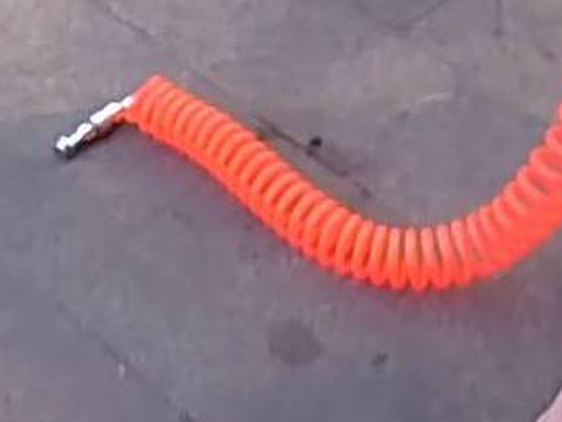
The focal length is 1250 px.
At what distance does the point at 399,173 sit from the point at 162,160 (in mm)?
236

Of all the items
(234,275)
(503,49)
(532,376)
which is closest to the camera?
(532,376)

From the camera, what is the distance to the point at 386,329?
3.627 ft

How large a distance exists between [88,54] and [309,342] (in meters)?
0.44

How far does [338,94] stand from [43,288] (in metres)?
0.37

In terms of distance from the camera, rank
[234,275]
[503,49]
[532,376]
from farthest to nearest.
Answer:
[503,49] > [234,275] > [532,376]

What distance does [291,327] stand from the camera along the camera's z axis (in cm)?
111.2

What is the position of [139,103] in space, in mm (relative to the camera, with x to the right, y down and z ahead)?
(-142, -108, 1265)

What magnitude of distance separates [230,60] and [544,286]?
437 millimetres

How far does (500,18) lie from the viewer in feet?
4.40

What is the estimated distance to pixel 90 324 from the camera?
1120 mm

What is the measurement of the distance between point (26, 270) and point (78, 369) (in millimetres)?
124

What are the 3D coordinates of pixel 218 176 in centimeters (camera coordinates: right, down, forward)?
(-6.2, -3.3, 123.6)

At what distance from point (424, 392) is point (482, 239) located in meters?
0.14

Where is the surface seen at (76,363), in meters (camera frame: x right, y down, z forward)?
(-0.179, 0.134, 1.095)

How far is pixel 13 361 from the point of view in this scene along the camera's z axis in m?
1.10

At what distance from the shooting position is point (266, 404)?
1.06 meters

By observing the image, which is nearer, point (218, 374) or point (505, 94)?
point (218, 374)

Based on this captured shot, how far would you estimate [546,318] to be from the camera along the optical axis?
3.535 ft

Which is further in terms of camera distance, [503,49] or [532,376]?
[503,49]

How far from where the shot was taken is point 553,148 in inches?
40.77

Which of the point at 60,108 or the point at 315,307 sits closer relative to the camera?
the point at 315,307

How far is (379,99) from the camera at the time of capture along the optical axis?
130.0cm
